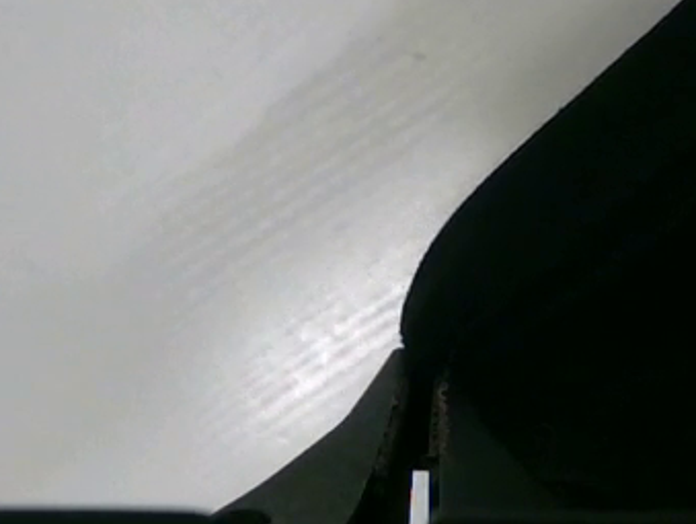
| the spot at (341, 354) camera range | 24.8 cm |
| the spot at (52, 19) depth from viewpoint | 26.0 cm |
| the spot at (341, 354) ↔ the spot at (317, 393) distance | 1.5 cm |
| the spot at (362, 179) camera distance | 24.1 cm |
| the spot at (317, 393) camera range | 25.1 cm |
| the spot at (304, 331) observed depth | 25.0 cm |
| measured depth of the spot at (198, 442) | 26.3 cm |
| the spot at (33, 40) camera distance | 26.2 cm |
